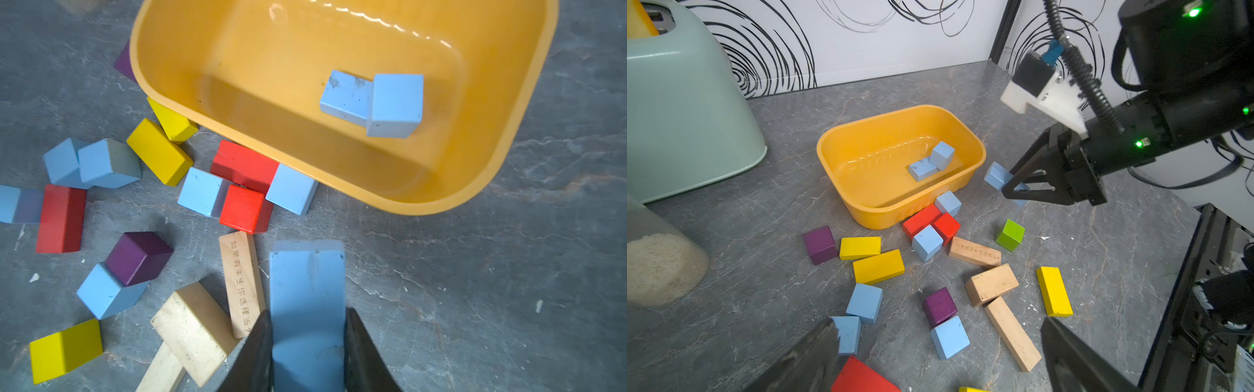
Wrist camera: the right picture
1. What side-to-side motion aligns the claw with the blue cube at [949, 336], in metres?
right by 0.012 m
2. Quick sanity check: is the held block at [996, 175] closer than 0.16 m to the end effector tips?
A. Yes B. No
B. No
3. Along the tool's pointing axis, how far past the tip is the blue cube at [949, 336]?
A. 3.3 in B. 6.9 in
A. 3.3 in
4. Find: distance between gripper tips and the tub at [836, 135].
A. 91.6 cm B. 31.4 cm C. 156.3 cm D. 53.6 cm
B. 31.4 cm
